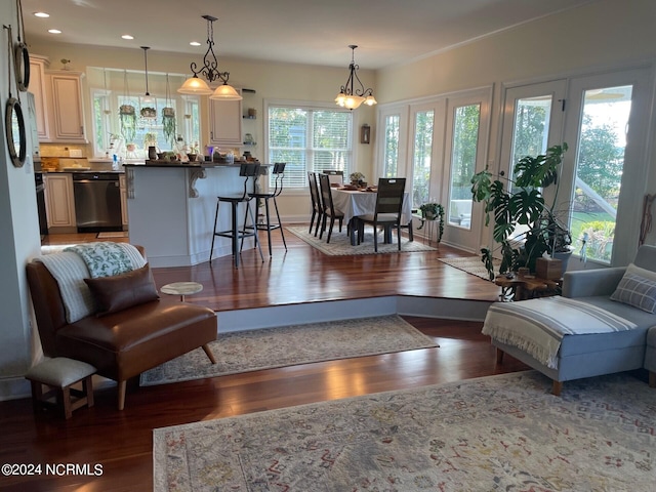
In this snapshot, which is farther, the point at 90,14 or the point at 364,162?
the point at 364,162

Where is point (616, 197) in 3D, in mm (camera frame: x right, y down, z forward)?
(2633, -444, 4215)

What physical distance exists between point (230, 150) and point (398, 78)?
123 inches

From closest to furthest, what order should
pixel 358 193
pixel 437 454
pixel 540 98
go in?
pixel 437 454 → pixel 540 98 → pixel 358 193

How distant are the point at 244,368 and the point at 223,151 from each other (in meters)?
5.30

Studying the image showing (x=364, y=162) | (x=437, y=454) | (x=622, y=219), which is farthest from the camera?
(x=364, y=162)

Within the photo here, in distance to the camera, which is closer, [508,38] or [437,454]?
[437,454]

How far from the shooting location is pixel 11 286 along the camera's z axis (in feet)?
8.64

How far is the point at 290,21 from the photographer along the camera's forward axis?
5.34m

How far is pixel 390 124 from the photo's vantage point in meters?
8.34

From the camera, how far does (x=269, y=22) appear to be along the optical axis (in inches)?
212

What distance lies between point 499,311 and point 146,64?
262 inches

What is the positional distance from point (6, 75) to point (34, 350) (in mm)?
1635

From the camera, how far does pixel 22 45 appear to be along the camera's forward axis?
9.41ft

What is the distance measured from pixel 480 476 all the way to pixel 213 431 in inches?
52.9

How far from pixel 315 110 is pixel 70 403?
269 inches

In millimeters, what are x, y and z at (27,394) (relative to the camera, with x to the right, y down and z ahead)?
(-1795, 884, 2756)

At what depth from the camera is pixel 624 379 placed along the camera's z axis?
123 inches

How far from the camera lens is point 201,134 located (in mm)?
7820

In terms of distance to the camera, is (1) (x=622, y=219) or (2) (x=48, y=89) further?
(2) (x=48, y=89)

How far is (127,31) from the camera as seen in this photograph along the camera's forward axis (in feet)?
19.8

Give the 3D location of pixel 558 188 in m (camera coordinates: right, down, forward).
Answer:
(2.38, -0.60, 4.78)

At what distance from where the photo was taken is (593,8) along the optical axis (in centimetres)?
436
